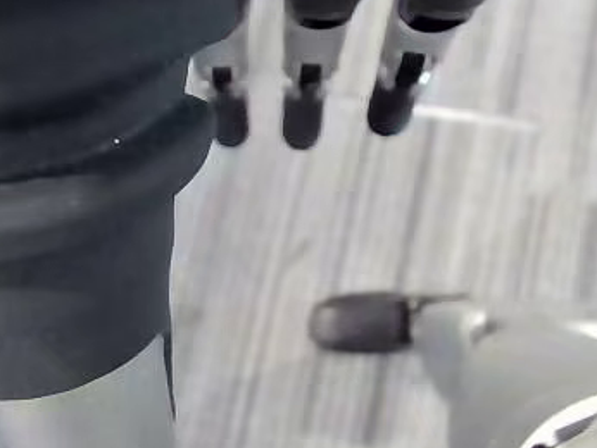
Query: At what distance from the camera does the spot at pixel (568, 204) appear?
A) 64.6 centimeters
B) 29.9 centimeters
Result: A) 64.6 centimeters
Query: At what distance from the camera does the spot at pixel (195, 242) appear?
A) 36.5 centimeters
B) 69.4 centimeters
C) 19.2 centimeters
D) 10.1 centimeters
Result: B) 69.4 centimeters
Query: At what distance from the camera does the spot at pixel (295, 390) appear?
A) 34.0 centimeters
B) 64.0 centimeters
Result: B) 64.0 centimeters
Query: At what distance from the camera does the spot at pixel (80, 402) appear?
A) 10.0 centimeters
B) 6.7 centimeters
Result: B) 6.7 centimeters
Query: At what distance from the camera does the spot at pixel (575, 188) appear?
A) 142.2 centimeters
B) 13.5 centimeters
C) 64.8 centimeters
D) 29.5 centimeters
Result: C) 64.8 centimeters
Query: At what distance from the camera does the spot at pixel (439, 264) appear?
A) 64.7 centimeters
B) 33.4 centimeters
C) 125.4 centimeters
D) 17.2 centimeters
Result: A) 64.7 centimeters
